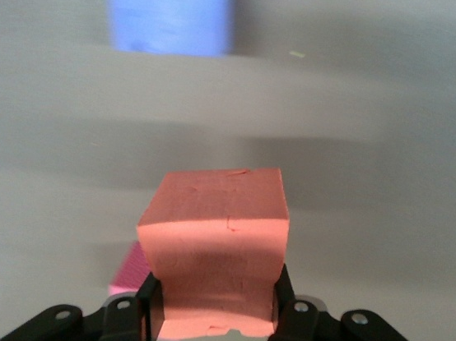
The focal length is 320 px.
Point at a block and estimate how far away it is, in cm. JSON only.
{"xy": [213, 228], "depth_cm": 13.2}
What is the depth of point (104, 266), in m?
0.334
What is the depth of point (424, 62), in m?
0.229
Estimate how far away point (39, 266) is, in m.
0.339
